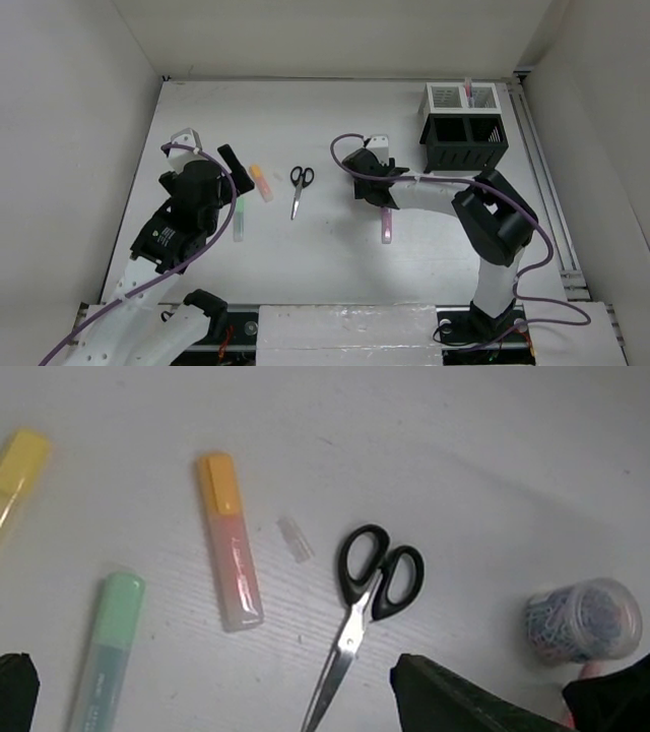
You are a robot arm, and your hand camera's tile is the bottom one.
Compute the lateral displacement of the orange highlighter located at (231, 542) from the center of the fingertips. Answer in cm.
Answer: right: 0.2 cm
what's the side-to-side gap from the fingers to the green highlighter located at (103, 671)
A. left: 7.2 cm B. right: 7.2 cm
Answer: A
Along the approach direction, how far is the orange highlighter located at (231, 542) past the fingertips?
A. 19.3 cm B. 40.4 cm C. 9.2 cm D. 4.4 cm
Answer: A
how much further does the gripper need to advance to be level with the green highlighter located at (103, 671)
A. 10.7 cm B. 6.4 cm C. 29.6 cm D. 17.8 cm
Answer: A
